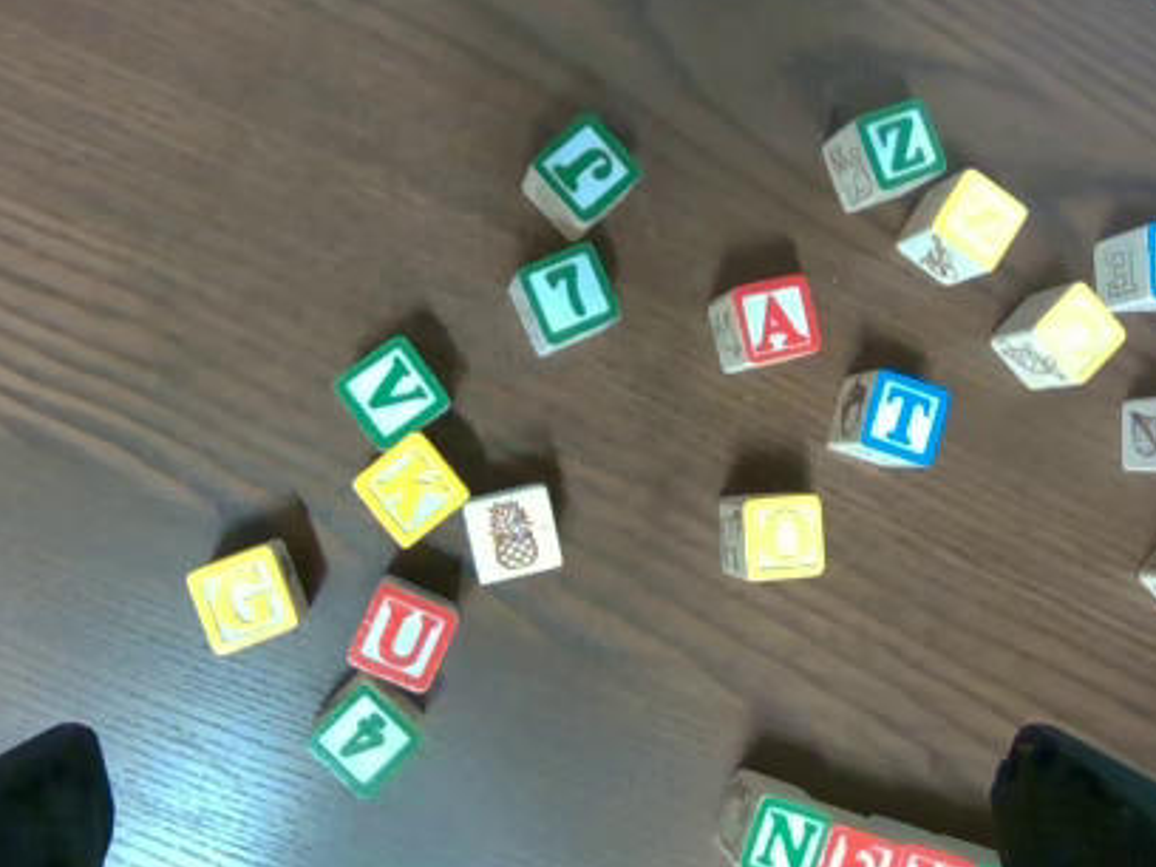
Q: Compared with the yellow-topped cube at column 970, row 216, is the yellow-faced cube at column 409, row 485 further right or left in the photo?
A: left
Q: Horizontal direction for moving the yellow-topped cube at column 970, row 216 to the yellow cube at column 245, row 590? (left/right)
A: left
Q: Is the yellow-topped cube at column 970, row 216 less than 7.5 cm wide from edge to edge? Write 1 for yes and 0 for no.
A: 1
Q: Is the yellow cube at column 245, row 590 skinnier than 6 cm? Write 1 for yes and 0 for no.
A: 1
